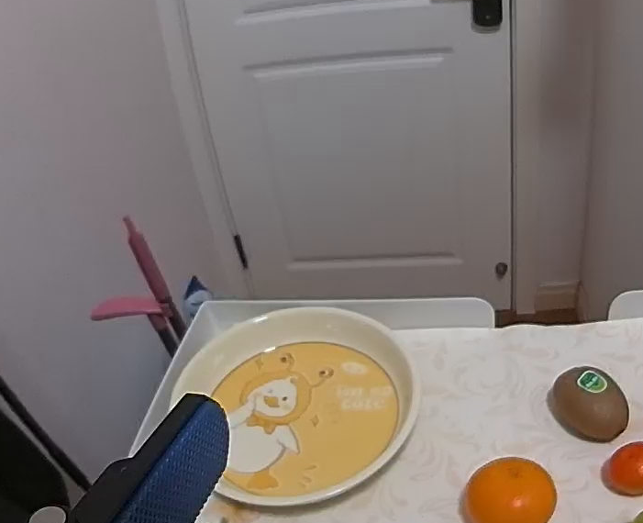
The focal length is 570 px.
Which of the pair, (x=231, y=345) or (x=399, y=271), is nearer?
(x=231, y=345)

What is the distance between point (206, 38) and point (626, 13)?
2.971 ft

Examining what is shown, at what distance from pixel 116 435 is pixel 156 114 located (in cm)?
69.5

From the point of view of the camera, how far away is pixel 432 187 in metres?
1.35

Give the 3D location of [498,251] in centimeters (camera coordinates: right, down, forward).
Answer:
(45.7, -2.5, 142.0)

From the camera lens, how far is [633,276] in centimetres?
91.9

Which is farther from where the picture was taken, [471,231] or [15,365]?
[471,231]

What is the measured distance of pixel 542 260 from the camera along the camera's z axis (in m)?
1.41

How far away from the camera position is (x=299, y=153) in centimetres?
136.9

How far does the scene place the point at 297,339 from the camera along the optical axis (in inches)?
19.72

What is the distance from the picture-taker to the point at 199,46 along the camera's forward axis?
49.15 inches

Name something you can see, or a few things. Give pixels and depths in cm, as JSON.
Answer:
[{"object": "plate", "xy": [300, 321], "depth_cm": 49.9}]

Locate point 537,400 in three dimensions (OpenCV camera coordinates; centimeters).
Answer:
(16.2, 10.9, 40.5)

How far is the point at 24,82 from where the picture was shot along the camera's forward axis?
2.700 ft

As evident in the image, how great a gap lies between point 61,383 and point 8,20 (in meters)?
0.60

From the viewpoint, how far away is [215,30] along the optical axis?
122.1 centimetres

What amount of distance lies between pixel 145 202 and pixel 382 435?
37.52 inches

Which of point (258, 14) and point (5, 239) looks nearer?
point (5, 239)
